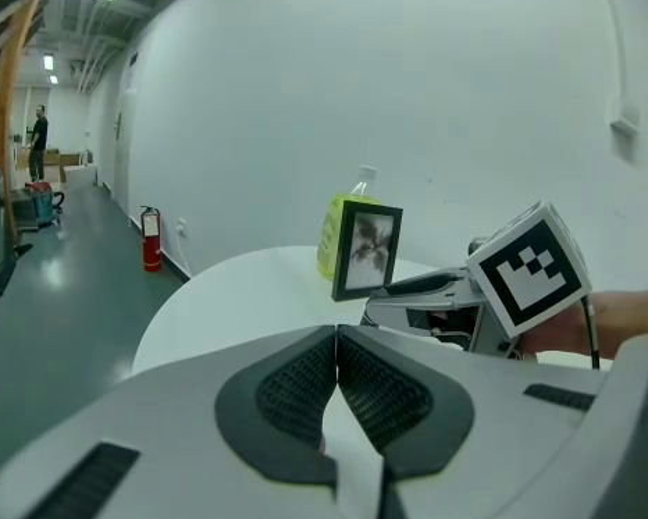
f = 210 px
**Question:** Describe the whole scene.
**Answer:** A gripper with dark, textured fingers points toward a round white table holding a framed picture and a yellow-green bottle, with a hand and another device carrying a marker cube at the right. A white wall runs behind the table. On the left, a corridor with a grey-green floor leads past a red fire extinguisher to a person in dark clothes standing in the distance.

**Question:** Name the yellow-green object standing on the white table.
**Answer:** A bottle of yellow-green liquid

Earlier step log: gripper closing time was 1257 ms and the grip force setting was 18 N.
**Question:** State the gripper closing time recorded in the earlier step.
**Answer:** The gripper closing time was 1257 ms.

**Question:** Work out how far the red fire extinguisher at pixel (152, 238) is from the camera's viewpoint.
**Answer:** 1256 mm

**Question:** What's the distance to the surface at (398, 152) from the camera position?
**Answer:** 515 mm

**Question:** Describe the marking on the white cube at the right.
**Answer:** It has a black square border around a blocky black-and-white pattern, like a fiducial marker.

